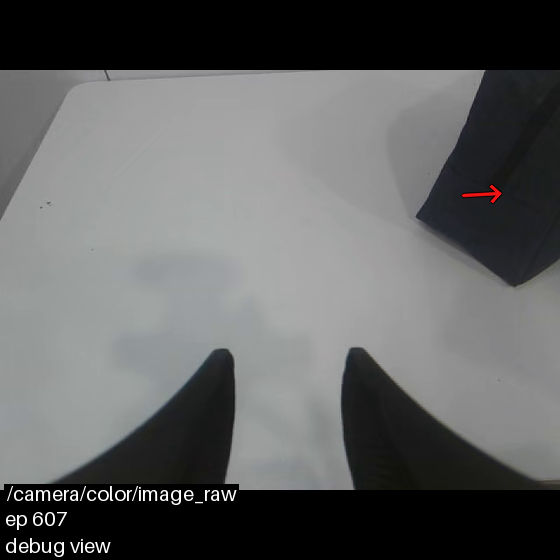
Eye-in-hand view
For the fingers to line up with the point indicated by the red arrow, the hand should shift 180mm to the right.
